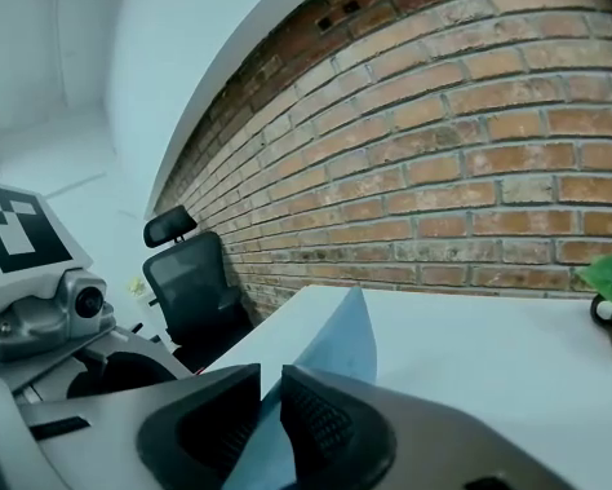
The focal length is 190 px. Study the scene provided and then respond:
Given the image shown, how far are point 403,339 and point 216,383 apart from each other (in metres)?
0.29

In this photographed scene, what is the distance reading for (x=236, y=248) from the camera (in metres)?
0.96

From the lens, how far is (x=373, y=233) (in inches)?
20.01

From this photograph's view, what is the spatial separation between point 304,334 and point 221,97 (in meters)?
0.85

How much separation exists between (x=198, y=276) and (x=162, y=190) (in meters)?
0.98

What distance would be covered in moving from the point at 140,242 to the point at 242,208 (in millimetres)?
1806

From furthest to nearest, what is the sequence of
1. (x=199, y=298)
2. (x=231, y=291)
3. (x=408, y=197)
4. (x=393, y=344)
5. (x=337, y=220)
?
(x=199, y=298)
(x=231, y=291)
(x=337, y=220)
(x=408, y=197)
(x=393, y=344)

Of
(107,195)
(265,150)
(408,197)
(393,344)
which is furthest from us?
(107,195)

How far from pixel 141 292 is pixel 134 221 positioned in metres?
1.08

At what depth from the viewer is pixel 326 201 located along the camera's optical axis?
1.833 feet

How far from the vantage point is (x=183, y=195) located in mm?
1160

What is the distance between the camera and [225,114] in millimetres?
653

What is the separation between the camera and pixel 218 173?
822 millimetres

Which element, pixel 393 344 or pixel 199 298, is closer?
pixel 393 344

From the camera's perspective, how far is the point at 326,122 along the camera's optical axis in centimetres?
46.9

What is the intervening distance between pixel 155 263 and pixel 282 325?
3.173ft

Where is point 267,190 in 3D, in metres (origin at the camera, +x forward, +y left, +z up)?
(0.683, 0.132, 0.195)

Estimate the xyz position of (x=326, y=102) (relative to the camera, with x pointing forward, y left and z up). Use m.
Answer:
(0.446, -0.059, 0.355)

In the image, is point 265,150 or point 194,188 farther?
point 194,188

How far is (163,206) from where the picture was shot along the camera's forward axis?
1550 mm

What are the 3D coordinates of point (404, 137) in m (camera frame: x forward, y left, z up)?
(0.383, -0.212, 0.228)

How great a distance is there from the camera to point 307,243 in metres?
0.66
